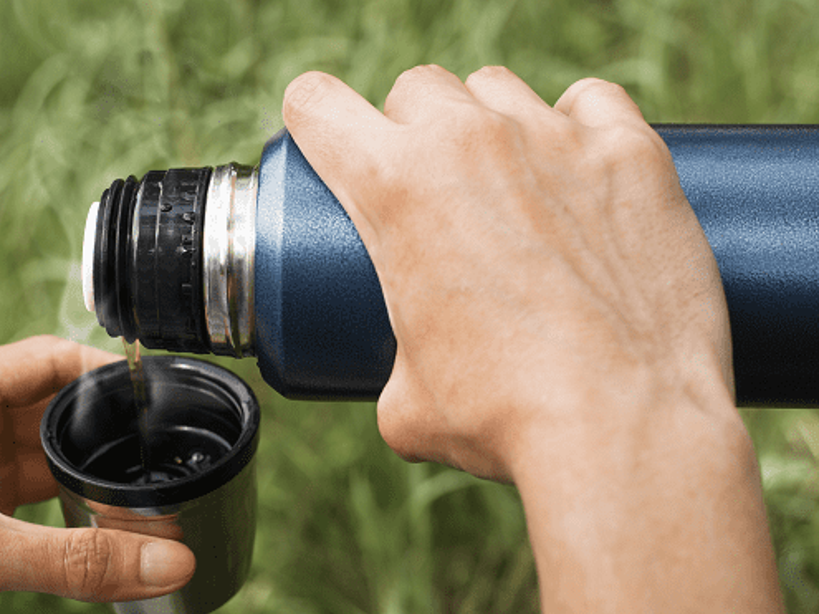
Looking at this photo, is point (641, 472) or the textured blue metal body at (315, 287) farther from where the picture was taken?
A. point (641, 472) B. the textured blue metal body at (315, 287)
B
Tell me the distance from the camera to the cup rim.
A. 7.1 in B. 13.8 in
B
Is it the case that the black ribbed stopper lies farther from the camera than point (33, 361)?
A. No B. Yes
A
